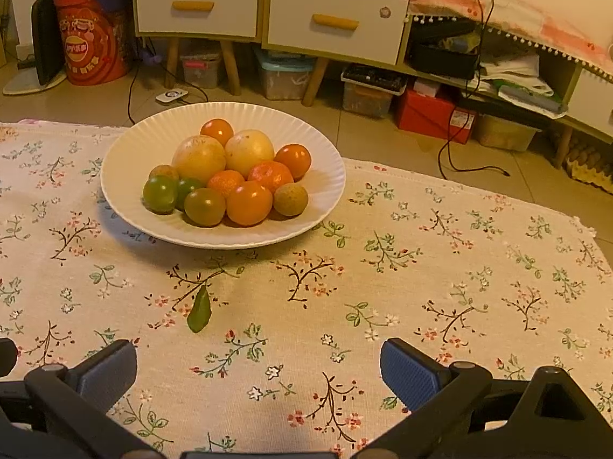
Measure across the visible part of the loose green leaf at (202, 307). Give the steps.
True size ≈ 3.1 cm
Edge pixels: (193, 332), (208, 291)
Size in pixels = √((208 − 193)² + (332 − 291)²) = 44 px
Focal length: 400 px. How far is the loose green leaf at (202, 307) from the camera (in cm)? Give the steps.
Distance from the camera = focal length × true size / size in pixels = 400 × 3.1 / 44 = 28.2 cm
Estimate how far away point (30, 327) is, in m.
0.260
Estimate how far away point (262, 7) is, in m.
0.928
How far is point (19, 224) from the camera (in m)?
0.327
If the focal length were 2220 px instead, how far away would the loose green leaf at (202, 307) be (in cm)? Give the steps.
Distance from the camera = focal length × true size / size in pixels = 2220 × 3.1 / 44 = 156.4 cm
